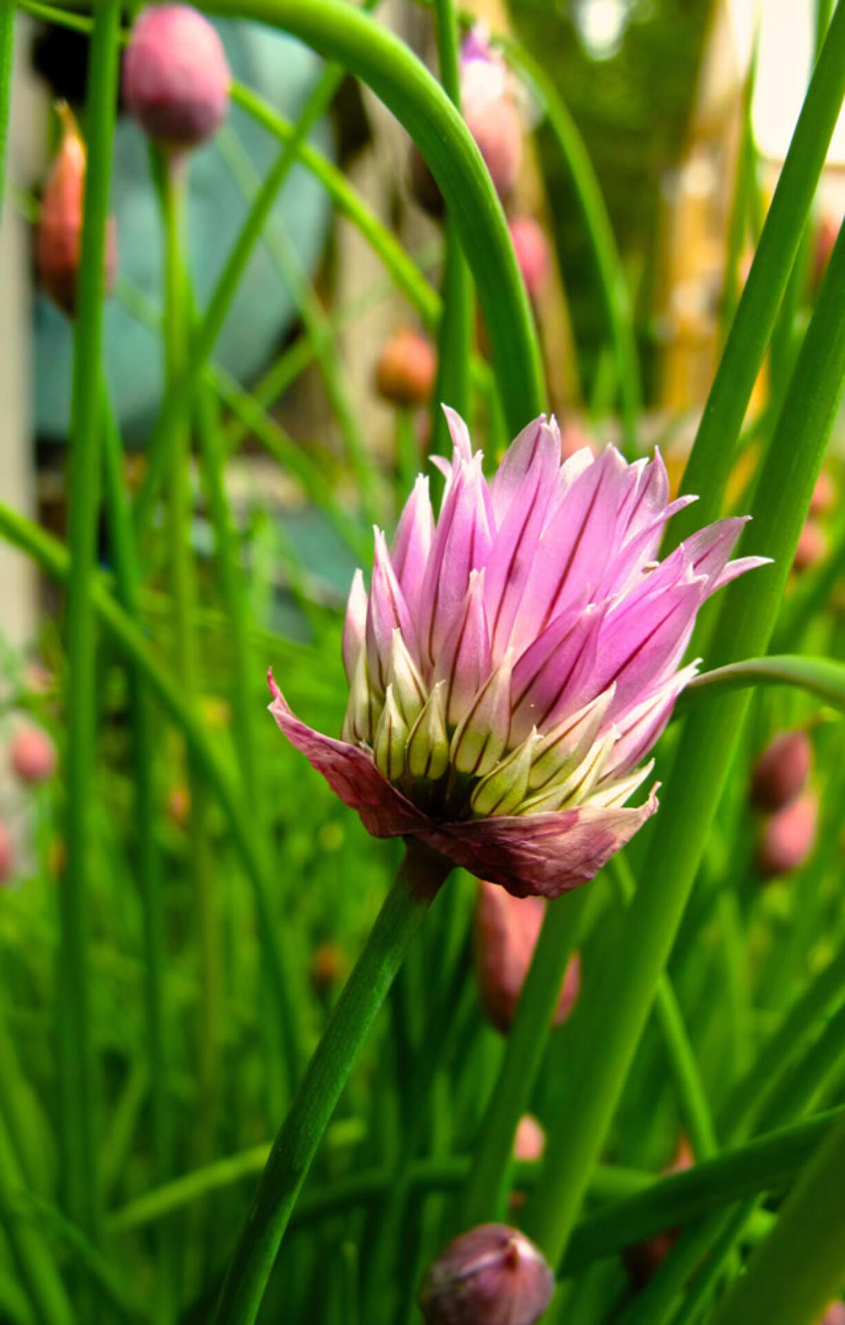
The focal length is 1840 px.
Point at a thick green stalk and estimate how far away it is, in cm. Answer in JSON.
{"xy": [188, 627], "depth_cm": 18.8}
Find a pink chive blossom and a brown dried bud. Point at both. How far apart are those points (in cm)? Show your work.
Pink chive blossom: pixel (517, 660), depth ≈ 10.9 cm
Brown dried bud: pixel (67, 221), depth ≈ 16.1 cm
Difference across the image ≈ 5.3 cm
Depth difference = 16.1 - 10.9 = 5.2 cm
Distance = √(difference across the image² + depth difference²) = √(5.3² + 5.2²) = 7.4 cm
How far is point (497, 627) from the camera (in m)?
0.111
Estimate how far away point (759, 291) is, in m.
0.117
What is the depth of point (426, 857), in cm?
10.7
